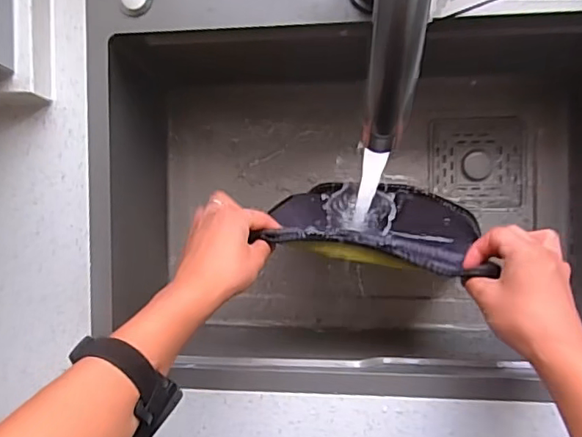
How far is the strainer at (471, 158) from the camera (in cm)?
73.2
